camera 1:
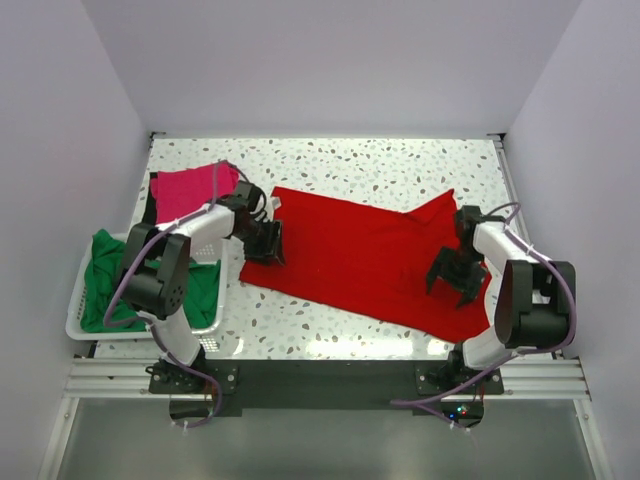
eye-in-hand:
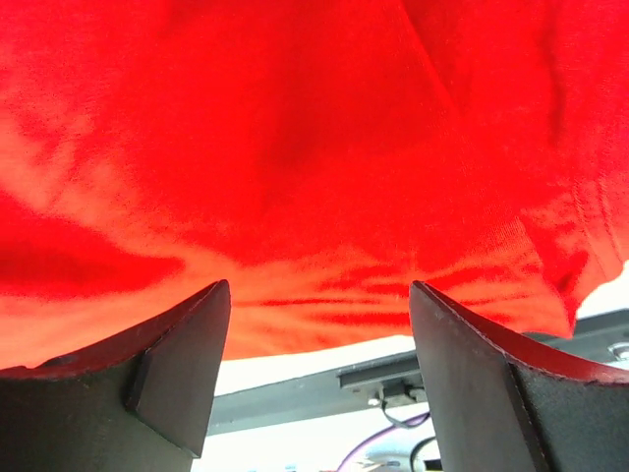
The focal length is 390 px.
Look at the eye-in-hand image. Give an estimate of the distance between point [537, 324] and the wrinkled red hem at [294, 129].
19.2 centimetres
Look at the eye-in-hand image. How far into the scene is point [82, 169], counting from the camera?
12.8 centimetres
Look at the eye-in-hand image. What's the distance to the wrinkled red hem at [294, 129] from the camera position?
11.7 centimetres
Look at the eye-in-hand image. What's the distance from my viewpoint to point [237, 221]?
15.1 centimetres
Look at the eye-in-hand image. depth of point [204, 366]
11.6 centimetres
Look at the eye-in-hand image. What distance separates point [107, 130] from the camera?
11.6 centimetres
